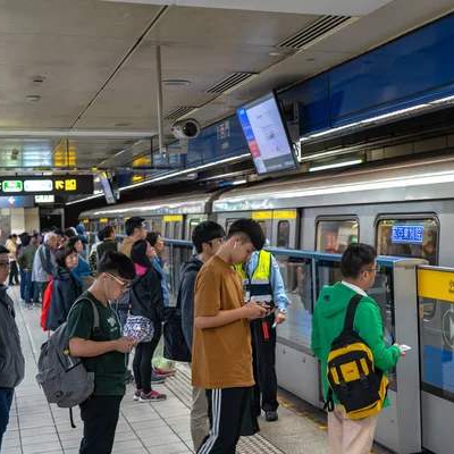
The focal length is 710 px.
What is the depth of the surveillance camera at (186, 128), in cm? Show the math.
Opposite edges: (171, 128), (201, 128)
True size ≈ 39.9 cm
Size in pixels = 201 − 171 = 30 px
Depth = focal length × true size ÷ size in pixels = 710 × 39.9 ÷ 30 = 944.3 cm
